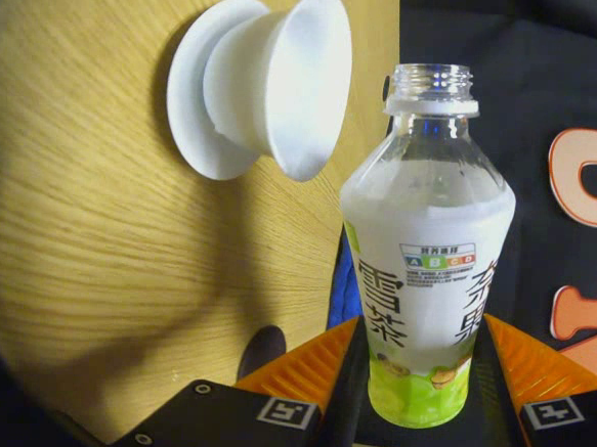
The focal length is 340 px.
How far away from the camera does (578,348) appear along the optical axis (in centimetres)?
39.9

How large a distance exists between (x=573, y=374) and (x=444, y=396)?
0.214 ft

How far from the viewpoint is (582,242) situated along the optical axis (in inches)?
17.74

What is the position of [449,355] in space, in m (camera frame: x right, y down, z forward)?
(0.051, 0.059, 0.106)

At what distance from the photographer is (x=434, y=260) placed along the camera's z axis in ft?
0.262

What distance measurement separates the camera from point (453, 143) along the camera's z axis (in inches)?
3.14

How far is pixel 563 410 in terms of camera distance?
53mm

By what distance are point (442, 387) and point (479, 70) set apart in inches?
27.28

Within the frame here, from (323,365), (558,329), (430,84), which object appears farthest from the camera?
(558,329)

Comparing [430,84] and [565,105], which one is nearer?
[430,84]

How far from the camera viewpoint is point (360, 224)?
87 millimetres

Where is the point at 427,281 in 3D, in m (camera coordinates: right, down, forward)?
(0.034, 0.019, 0.085)

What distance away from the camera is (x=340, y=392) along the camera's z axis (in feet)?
0.303

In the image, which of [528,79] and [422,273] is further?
[528,79]

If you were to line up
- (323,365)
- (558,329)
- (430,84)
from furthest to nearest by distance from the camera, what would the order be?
(558,329), (323,365), (430,84)

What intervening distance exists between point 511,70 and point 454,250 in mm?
693

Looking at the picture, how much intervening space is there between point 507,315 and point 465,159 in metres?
0.553

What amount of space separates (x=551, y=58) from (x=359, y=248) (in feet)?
2.445

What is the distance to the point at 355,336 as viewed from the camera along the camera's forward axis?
0.129 meters

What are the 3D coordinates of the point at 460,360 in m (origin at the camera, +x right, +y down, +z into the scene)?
(0.058, 0.065, 0.111)

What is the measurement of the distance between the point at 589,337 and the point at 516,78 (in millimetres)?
632

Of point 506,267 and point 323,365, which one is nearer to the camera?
point 323,365

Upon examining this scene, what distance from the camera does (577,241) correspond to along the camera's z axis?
0.456 meters
